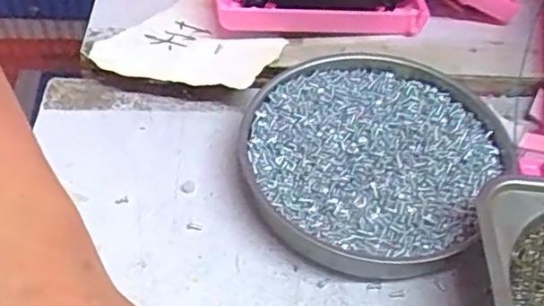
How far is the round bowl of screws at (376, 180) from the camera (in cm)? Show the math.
Edge pixels: (236, 155), (515, 155)
Physical span ≈ 14.8 cm
Apparent span = 515 - 236 = 279 px
Focal length ≈ 610 px
Distance from the camera = focal length · physical span / apparent span = 610 · 14.8 / 279 = 32.4 cm
